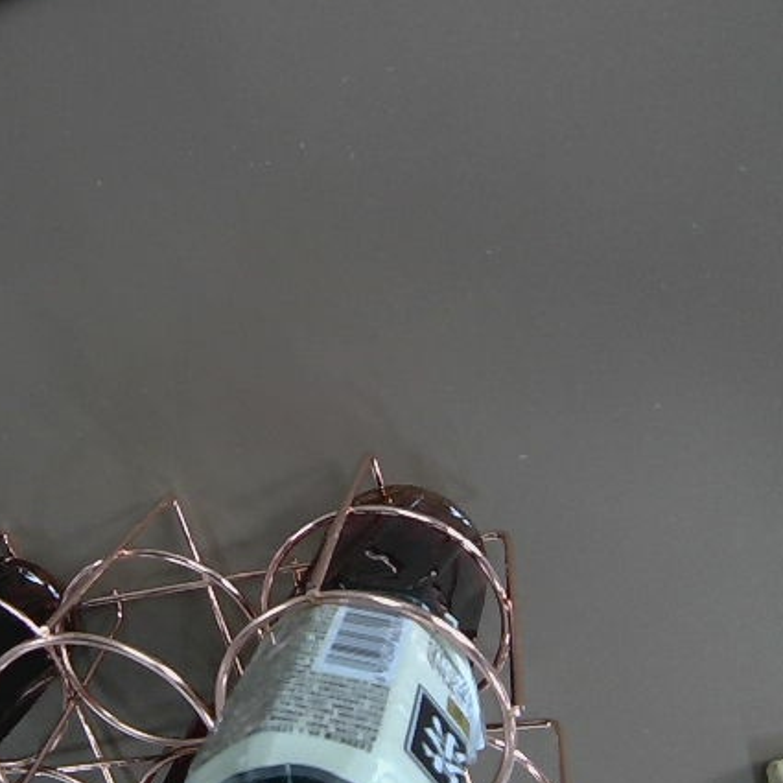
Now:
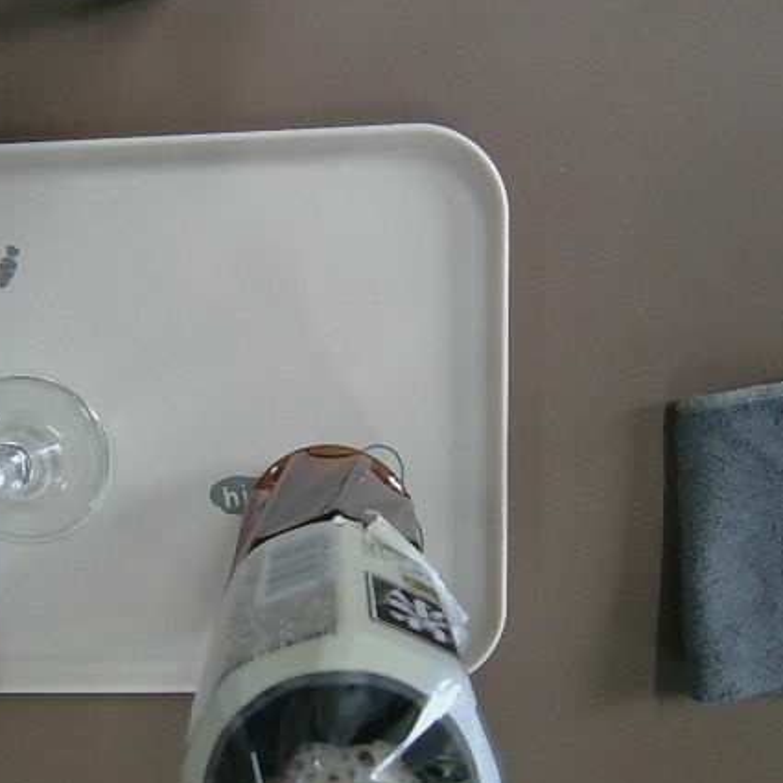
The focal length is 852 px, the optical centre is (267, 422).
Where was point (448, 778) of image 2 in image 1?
moved
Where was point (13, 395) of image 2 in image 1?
out of view
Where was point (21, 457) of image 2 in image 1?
out of view
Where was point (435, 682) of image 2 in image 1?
moved
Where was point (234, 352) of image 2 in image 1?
out of view
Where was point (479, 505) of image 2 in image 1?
out of view
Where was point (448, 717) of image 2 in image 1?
moved
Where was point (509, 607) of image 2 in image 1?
out of view
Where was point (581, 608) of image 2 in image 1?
out of view
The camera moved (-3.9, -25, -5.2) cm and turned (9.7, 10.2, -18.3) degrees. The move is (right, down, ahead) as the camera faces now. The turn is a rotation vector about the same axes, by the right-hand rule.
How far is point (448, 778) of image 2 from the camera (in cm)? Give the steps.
Match in image 1: it moved, so can't triangulate
Estimated depth ≈ 14.0 cm
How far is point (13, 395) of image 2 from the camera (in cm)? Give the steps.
Match in image 1: out of view, so can't triangulate
Estimated depth ≈ 35.0 cm
